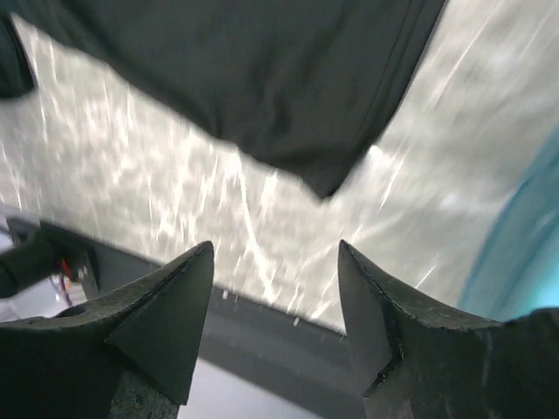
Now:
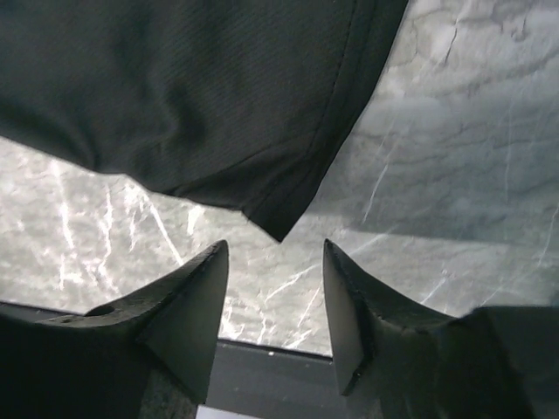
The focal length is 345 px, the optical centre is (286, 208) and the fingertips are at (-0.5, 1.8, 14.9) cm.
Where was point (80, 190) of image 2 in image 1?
[199, 160]
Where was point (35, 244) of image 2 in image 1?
[153, 197]
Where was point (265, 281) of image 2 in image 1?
[305, 249]
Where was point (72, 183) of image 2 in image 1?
[195, 154]
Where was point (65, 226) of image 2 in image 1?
[178, 185]
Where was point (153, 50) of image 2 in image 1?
[273, 72]
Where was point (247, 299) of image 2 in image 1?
[289, 264]
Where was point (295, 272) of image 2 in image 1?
[328, 244]
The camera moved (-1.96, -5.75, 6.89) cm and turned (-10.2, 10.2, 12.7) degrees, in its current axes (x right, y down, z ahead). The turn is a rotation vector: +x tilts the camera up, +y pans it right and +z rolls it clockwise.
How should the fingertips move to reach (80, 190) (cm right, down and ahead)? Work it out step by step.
In image 1: (199, 160)
Lens distortion: small
Without the rotation = (199, 160) rotated by (10.2, -10.2, -12.7) degrees = (108, 120)
Shift in y = 120 - 190 = -70 px
Pixels from centre = 120 - 208 = -88 px
Depth = (focal length * move down - pixels from centre * move ahead) / shift = (345 * (-5.75) - (-88) * 6.89) / (-70) = (-1983.75 - (-606.32)) / (-70) = -1377.43 / (-70) = 19.7 cm
Right of the camera = (x - centre x) * depth / focal length = (80 - 286) * 19.7 / 345 = -11.8 cm
Down from the camera = (y - centre y) * depth / focal length = (190 - 208) * 19.7 / 345 = -1.0 cm
From the fingertips = (right, down, depth) - fingertips = (-11.8, -1.0, 19.7) - (-0.5, 1.8, 14.9) = (-11.3, -2.8, 4.8) cm
Between the fingers? no
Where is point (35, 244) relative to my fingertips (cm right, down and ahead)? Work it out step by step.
In image 1: (153, 197)
Lens distortion: small
Without the rotation = (153, 197) rotated by (10.2, -10.2, -12.7) degrees = (68, 171)
Shift in y = 171 - 244 = -73 px
Pixels from centre = 171 - 208 = -37 px
Depth = (focal length * move down - pixels from centre * move ahead) / shift = (345 * (-5.75) - (-37) * 6.89) / (-73) = (-1983.75 - (-254.93)) / (-73) = -1728.82 / (-73) = 23.7 cm
Right of the camera ~ -17.6 cm
Down from the camera ~ 2.6 cm
From the fingertips = (right, down, depth) - fingertips = (-17.6, 2.6, 23.7) - (-0.5, 1.8, 14.9) = (-17.1, 0.8, 8.8) cm
Between the fingers? no
